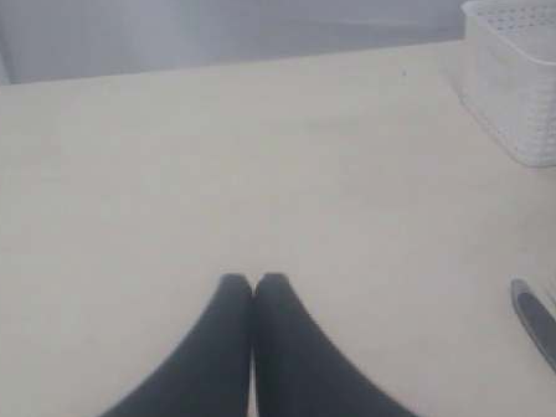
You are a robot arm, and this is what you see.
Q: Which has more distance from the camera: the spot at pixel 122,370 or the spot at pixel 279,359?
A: Ranking the spot at pixel 279,359 and the spot at pixel 122,370 by depth, the farther comes out as the spot at pixel 122,370.
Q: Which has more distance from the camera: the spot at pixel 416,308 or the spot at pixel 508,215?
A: Ranking the spot at pixel 508,215 and the spot at pixel 416,308 by depth, the farther comes out as the spot at pixel 508,215.
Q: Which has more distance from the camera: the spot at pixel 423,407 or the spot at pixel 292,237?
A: Ranking the spot at pixel 292,237 and the spot at pixel 423,407 by depth, the farther comes out as the spot at pixel 292,237.
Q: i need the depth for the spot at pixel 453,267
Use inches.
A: The spot at pixel 453,267 sits 15.6 inches from the camera.
